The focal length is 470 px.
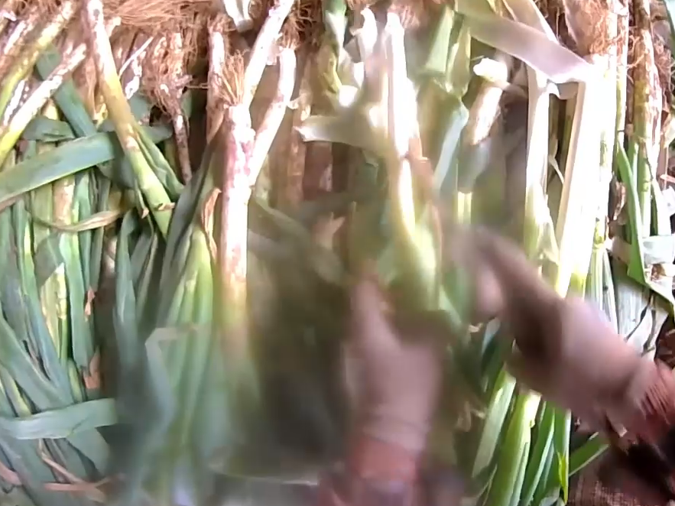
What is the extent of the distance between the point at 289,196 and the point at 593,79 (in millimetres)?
361

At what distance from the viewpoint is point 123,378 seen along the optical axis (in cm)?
46.7

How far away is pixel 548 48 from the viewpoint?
0.445 m

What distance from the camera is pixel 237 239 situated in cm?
44.4

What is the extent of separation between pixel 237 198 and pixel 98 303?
0.251 metres

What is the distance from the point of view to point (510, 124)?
50.4 cm

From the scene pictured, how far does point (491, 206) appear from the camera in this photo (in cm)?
49.8

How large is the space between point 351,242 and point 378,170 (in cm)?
8.0

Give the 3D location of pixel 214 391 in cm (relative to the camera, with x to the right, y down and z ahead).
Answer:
(-12.1, 12.6, 42.3)

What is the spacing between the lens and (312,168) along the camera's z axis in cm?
51.2

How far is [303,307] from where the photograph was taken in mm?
495

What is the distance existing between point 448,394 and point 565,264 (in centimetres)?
18.2

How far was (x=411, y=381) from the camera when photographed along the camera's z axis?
342 millimetres

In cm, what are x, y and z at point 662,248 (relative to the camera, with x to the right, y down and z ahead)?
(40.3, -1.3, 48.7)

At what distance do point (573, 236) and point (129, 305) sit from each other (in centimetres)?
47.4

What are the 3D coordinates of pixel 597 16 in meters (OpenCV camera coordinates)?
(0.287, -0.292, 0.443)

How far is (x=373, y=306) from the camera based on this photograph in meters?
0.375
